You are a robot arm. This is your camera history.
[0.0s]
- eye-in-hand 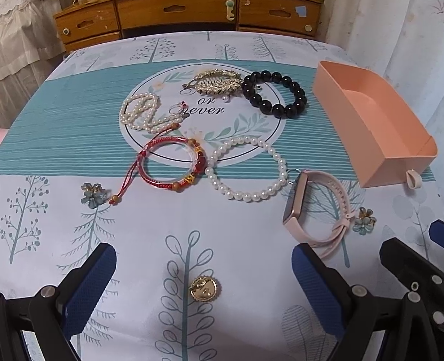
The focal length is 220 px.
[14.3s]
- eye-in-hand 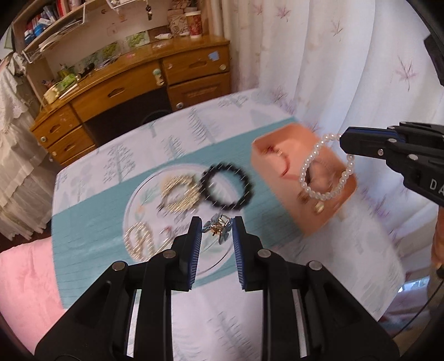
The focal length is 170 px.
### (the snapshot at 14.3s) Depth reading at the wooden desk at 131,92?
68.2cm

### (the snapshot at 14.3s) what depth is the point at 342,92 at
33.2cm

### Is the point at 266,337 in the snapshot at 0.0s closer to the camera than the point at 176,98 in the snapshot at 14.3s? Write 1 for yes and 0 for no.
1

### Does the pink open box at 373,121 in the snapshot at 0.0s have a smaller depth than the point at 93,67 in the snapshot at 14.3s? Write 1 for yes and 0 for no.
1

